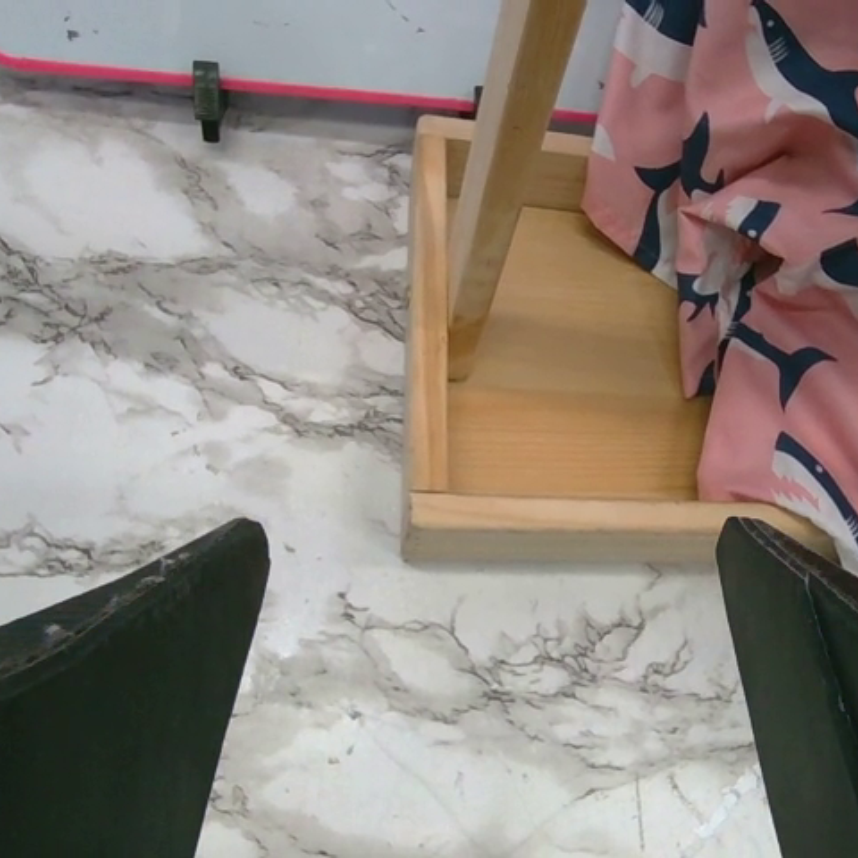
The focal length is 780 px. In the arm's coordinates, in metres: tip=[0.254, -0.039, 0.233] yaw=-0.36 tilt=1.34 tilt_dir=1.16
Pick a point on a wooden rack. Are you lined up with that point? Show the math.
Wooden rack: pixel (556, 429)
Going straight down, the gripper lands at: (405, 701)
Offset right in the picture ≈ 0.070 m
Offset up in the picture ≈ 0.140 m
Picture right, in the arm's axes = (cos(yaw), sin(yaw)) = (cos(-0.36), sin(-0.36)) = (0.936, -0.352)
Picture up, in the arm's axes = (-sin(yaw), cos(yaw)) = (0.352, 0.936)
Move = offset right * picture right + offset up * picture up = 0.070 * (0.936, -0.352) + 0.140 * (0.352, 0.936) = (0.115, 0.106) m
Goal = tip + move = (0.254, -0.039) + (0.115, 0.106) = (0.369, 0.067) m
Length of the move = sqrt(0.115^2 + 0.106^2) = 0.156 m
Lined up (within 0.02 m)? 0.156 >= 0.02, so no
